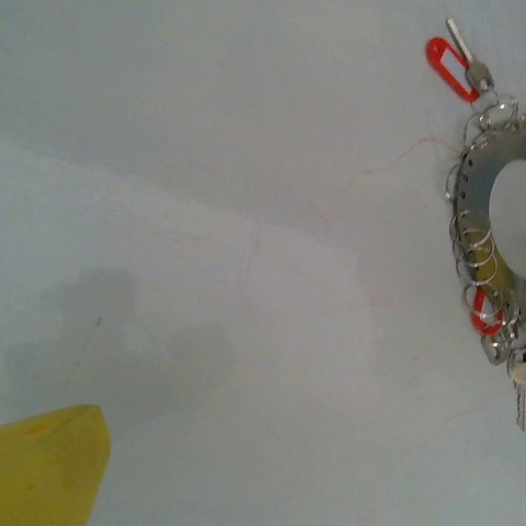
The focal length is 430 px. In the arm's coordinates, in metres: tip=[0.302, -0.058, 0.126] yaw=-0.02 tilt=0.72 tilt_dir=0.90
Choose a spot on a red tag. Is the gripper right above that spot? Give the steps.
Red tag: at (446, 60)
Going straight down, the gripper lands at: (203, 364)
Offset right in the image ≈ 0.147 m
Offset up in the image ≈ 0.179 m
Image right, in the arm's axes = (cos(yaw), sin(yaw)) = (cos(-0.02), sin(-0.02)) = (1.000, -0.020)
Image up, in the arm's axes = (-sin(yaw), cos(yaw)) = (0.020, 1.000)
Move = offset right × image right + offset up × image up = 0.147 × (1.000, -0.020) + 0.179 × (0.020, 1.000) = (0.151, 0.176) m
New position = tip + move = (0.302, -0.058) + (0.151, 0.176) = (0.453, 0.118) m
Length of the move = √(0.151² + 0.176²) = 0.232 m
Lined up (within 0.02 m)? 0.232 ≥ 0.02, so no
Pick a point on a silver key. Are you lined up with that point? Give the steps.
Silver key: at (524, 361)
Going straight down, the gripper lands at: (203, 364)
Offset right in the image ≈ 0.210 m
Offset up in the image ≈ -0.013 m
Image right, in the arm's axes = (cos(yaw), sin(yaw)) = (cos(-0.02), sin(-0.02)) = (1.000, -0.020)
Image up, in the arm's axes = (-sin(yaw), cos(yaw)) = (0.020, 1.000)
Move = offset right × image right + offset up × image up = 0.210 × (1.000, -0.020) + (-0.013) × (0.020, 1.000) = (0.210, -0.017) m
New position = tip + move = (0.302, -0.058) + (0.210, -0.017) = (0.512, -0.075) m
Length of the move = √(0.210² + (-0.017)²) = 0.211 m
Lined up (within 0.02 m)? 0.211 ≥ 0.02, so no
